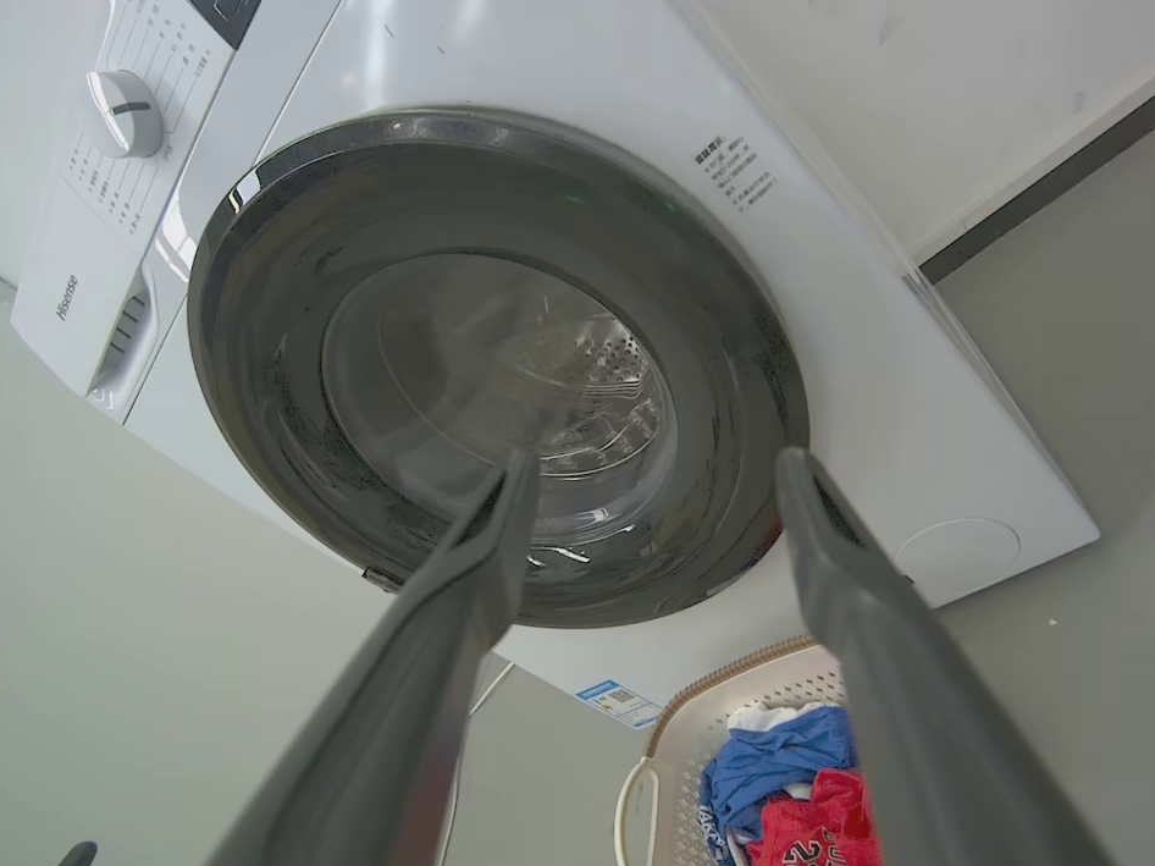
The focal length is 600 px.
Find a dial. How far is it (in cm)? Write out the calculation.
Location: (122, 123)
Edges: (123, 70), (123, 156)
Size in pixels = 156 - 70 = 86 px
Physical size: about 5.4 cm
Depth = focal length * physical size / size in pixels = 600 * 5.4 / 86 = 37.7 cm
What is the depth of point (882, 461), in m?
0.50
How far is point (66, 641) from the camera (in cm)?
93.8
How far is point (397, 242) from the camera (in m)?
0.40
